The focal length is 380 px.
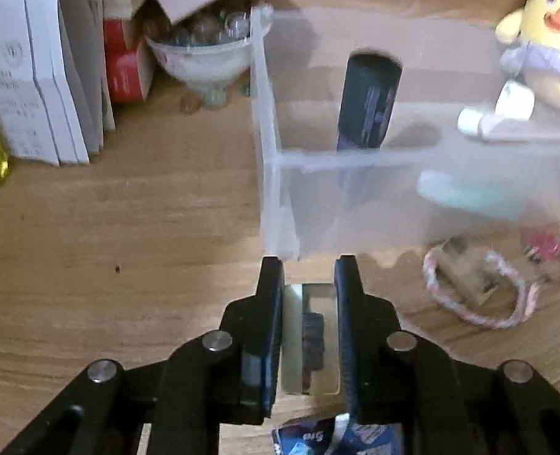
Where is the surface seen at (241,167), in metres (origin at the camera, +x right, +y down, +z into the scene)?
(-0.026, -0.039, 0.249)

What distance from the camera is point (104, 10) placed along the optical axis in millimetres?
211

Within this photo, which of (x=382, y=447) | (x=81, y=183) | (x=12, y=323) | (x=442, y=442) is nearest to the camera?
(x=442, y=442)

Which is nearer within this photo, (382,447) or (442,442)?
(442,442)

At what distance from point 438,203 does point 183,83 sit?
0.240 metres

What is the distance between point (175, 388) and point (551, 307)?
0.214 meters

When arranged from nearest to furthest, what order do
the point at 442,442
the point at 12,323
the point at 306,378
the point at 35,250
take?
the point at 442,442
the point at 306,378
the point at 12,323
the point at 35,250

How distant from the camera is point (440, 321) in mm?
182

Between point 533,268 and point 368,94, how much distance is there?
15.4 cm

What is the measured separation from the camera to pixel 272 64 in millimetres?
269

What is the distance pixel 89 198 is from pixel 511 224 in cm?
27.4

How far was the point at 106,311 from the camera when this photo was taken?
180 millimetres

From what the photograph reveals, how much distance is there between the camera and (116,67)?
246 mm

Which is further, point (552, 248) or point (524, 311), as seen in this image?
point (552, 248)

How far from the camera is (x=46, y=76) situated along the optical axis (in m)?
0.185

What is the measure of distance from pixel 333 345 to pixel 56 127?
22.1 cm

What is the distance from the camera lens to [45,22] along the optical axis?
160 mm

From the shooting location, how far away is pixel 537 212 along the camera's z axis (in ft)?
0.674

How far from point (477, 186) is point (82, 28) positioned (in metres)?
0.251

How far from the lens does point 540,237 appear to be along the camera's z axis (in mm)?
214

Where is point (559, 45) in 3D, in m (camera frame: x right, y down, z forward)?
(0.268, -0.166, 0.259)

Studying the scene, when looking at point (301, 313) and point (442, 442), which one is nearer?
point (442, 442)

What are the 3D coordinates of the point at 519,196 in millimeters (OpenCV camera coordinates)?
(136, -14, 186)
